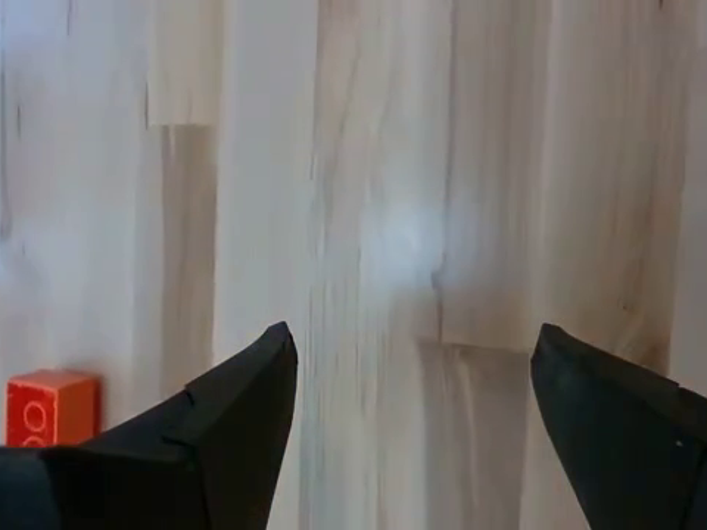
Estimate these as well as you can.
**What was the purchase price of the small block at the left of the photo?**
The price of the block cannot be determined from the photo.

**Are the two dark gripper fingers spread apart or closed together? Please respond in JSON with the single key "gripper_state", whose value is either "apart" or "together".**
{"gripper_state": "apart"}

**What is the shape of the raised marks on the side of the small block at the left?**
Round, ring-like circles

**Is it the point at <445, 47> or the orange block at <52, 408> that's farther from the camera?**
the orange block at <52, 408>

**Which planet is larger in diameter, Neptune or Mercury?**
Neptune is considerably larger in diameter than Mercury.

